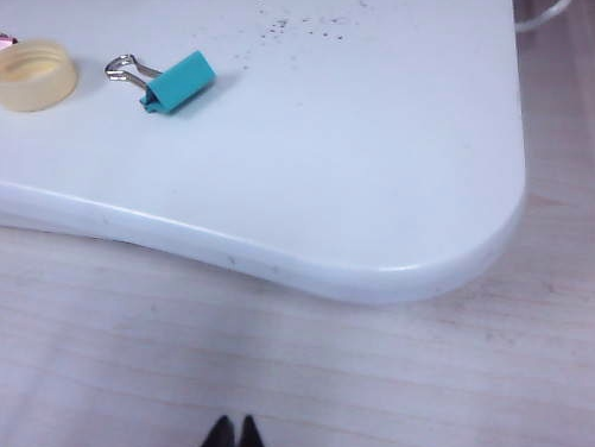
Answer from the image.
[request] Range to the spot at 87,369?
[reply] 20.1 cm.
[request] what is distance of the spot at 449,150 to the camera
[reply] I'd estimate 17.8 cm.
[request] The spot at 526,306 is how far from the camera?
[reply] The depth is 20.6 cm.
[request] Compare the spot at 542,413 with the spot at 121,61: which one is closer to the camera?
[reply] The nearer one is the spot at 542,413.
[request] Using depth, how far is the spot at 445,351 from the spot at 126,346?
[reply] About 11.9 cm apart.
[request] How far away does the spot at 445,351 sit from the point where this was shot?
[reply] I'd say 19.6 cm.
